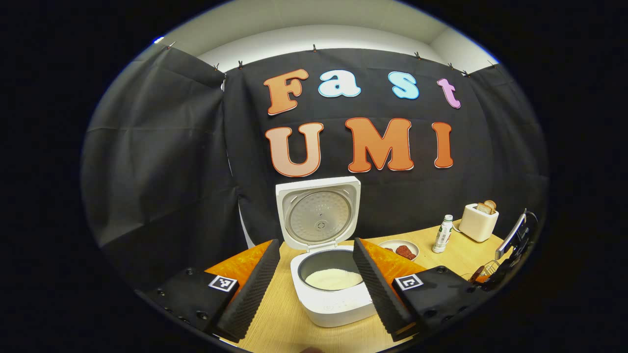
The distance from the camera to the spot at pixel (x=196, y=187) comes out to 64.1 cm.
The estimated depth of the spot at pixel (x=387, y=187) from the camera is 75.3 cm.
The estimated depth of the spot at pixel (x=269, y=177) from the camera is 93.8 cm.
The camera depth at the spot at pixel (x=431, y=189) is 69.2 cm.
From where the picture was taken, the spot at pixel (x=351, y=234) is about 50.4 cm away.
